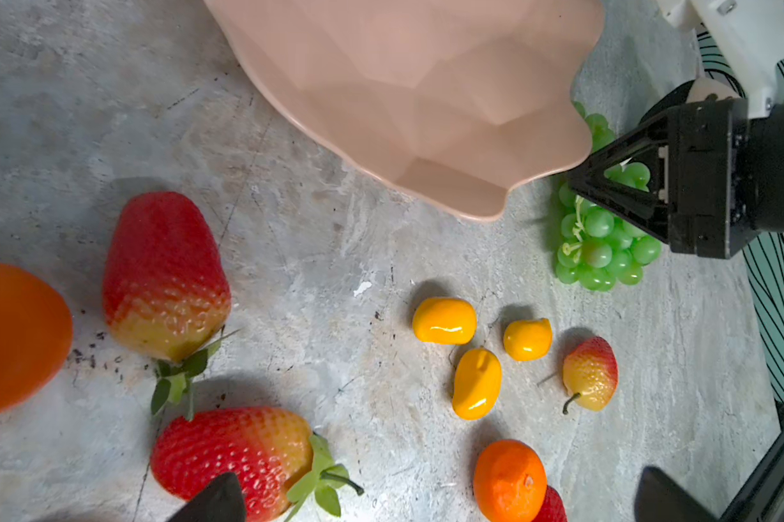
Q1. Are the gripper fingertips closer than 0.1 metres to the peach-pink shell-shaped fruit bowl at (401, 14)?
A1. No

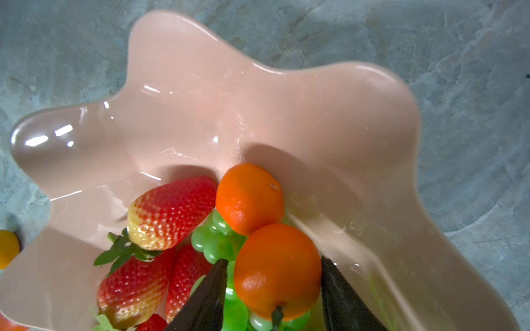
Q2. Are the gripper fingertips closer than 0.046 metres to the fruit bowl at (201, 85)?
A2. No

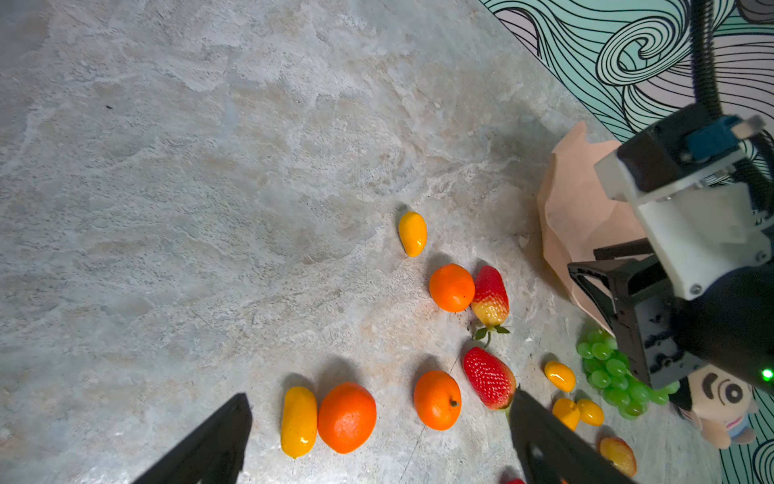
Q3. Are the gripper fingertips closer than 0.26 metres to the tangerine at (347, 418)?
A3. Yes

